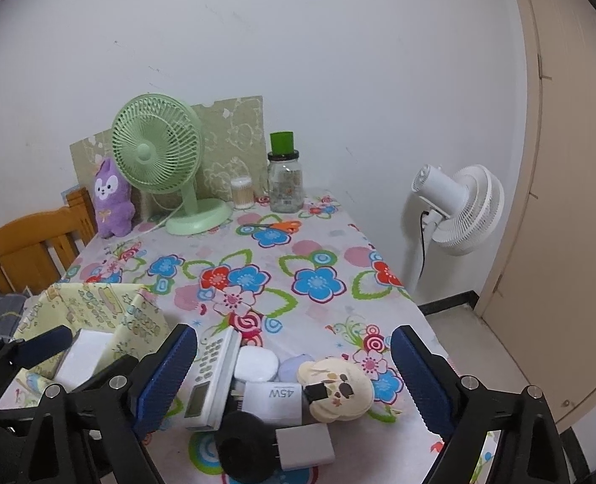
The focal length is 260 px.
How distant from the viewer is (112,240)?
57.2 centimetres

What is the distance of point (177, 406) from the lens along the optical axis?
0.718 ft

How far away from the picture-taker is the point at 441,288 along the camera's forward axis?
110.9 centimetres

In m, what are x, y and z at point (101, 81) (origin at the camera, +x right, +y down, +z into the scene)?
(-0.536, -0.457, 0.458)

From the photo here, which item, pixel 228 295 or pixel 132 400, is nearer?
pixel 132 400

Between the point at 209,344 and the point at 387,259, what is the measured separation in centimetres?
80.4

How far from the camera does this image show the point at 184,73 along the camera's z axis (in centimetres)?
52.0

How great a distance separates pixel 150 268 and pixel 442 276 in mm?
1147

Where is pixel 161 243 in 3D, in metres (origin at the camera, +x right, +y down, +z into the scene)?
(-0.309, 0.000, 0.531)

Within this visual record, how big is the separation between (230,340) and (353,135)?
0.639 metres

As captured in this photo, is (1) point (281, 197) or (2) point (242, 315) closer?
(2) point (242, 315)

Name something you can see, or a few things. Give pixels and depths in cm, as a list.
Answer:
- black round adapter (245, 448): 16.0 cm
- white remote (211, 377): 21.9 cm
- white charger (272, 397): 21.1 cm
- table (320, 237): 51.2 cm

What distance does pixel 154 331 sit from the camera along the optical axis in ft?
0.834

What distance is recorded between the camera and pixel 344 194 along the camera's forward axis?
0.779 meters

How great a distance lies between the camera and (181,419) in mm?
205

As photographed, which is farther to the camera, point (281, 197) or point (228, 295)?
point (281, 197)

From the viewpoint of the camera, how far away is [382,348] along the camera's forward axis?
0.281 meters

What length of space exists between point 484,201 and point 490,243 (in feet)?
2.069
